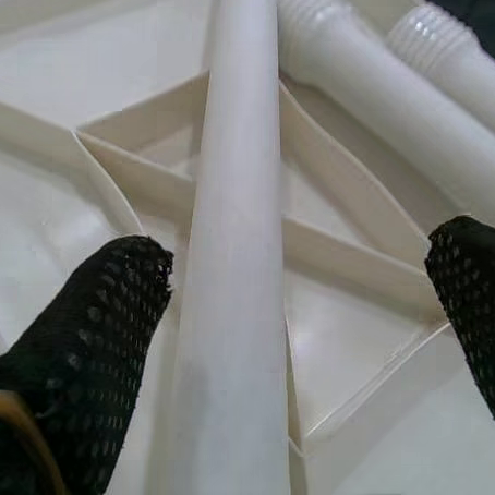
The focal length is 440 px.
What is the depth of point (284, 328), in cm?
12.4
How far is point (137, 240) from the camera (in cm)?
9.6
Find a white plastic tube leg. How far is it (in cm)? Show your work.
Pixel: (330, 52)
Edge pixels: (423, 174), (471, 116)
Size in the image = √((471 − 423)² + (174 − 116)²) = 75 px
Actual size ≈ 3.0 cm
Depth = focal length × actual size / size in the image = 440 × 3.0 / 75 = 17.6 cm
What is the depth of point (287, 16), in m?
0.193
